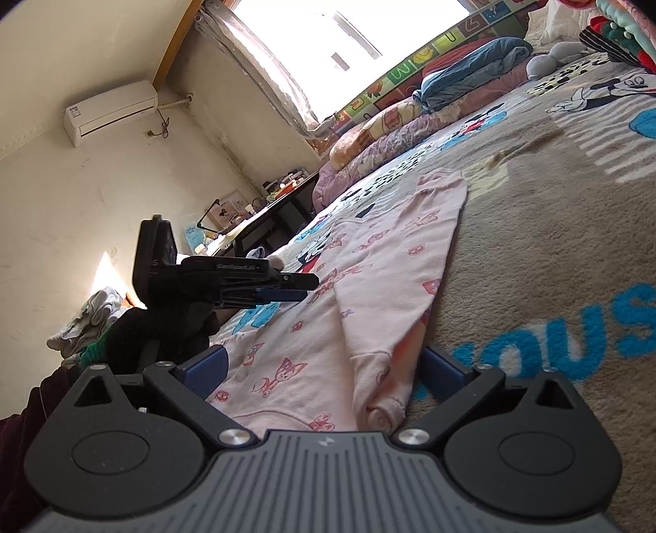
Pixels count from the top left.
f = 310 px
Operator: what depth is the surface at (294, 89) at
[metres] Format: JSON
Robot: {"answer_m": 1.702}
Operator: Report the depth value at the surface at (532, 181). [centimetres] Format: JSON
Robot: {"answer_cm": 19.9}
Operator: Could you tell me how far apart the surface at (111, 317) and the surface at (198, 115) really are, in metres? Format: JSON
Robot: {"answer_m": 2.426}
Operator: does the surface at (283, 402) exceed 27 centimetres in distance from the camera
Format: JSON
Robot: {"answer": false}
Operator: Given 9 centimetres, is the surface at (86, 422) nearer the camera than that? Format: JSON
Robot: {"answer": true}
